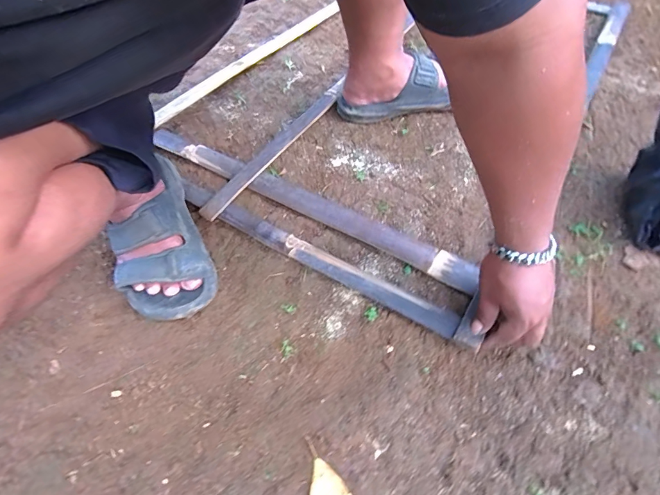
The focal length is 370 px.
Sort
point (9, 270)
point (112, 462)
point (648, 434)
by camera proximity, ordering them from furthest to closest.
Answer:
point (112, 462), point (648, 434), point (9, 270)

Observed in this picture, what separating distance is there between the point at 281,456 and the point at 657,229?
0.548 metres

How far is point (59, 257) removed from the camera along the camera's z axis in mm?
289

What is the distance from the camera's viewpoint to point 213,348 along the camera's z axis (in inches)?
19.48

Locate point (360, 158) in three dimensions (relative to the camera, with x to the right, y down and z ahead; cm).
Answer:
(5.4, -15.3, 64.1)

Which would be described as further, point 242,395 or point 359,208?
point 359,208

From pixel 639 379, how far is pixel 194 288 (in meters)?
0.562

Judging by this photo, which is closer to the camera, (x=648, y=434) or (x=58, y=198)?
(x=58, y=198)

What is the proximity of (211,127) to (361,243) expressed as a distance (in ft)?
1.335

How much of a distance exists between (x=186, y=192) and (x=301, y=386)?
0.356 meters

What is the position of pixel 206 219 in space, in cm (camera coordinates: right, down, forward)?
(-19.0, -4.4, 60.2)

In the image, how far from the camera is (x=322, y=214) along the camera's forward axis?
572mm

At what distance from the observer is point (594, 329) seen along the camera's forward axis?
44.1cm

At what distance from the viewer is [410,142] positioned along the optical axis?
2.169 ft

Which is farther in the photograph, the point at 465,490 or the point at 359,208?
the point at 359,208

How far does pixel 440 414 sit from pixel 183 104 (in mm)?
692

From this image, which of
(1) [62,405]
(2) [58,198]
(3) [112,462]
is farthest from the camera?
(1) [62,405]

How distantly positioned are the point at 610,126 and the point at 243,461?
768mm

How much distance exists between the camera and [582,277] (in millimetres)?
477

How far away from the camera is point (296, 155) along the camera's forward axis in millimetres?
669

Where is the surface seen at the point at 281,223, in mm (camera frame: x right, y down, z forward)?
(-73, -38, 588)

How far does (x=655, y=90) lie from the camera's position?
63.8cm

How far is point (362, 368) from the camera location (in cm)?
45.8
